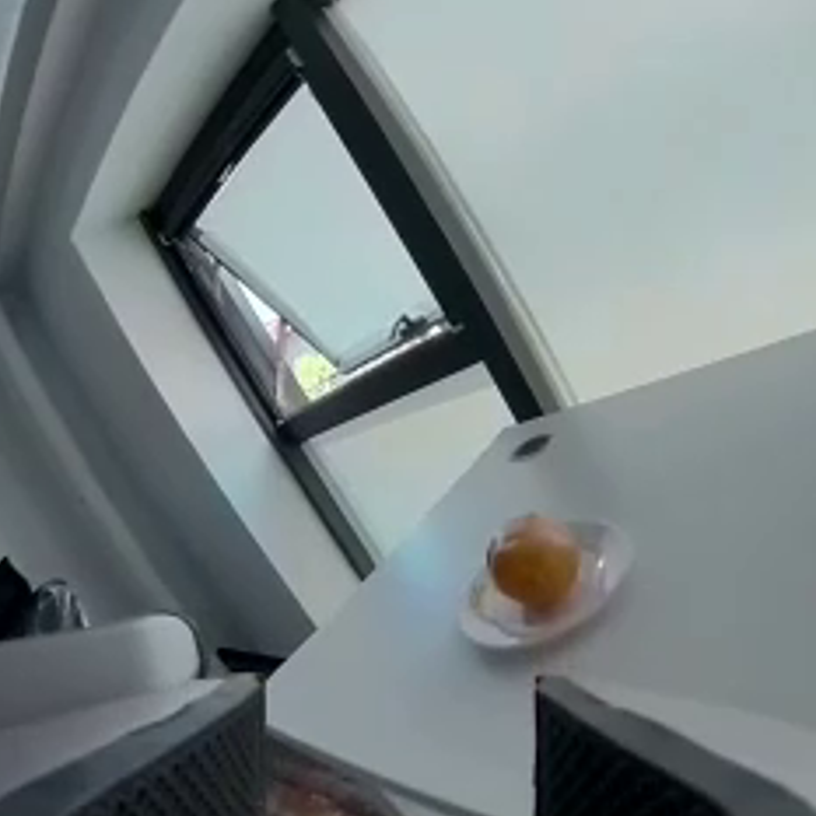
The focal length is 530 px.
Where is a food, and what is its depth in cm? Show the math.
Pixel: (537, 555)
Edge pixels: (501, 532), (573, 593)
Apparent size = √((573 − 501)² + (593 − 532)²) = 94 px
Real size ≈ 6.9 cm
Depth = focal length × real size / apparent size = 530 × 6.9 / 94 = 38.9 cm
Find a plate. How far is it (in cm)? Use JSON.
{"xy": [499, 621], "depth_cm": 39.9}
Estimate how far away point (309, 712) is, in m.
0.422
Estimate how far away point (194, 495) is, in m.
1.733
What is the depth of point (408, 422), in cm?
147.3
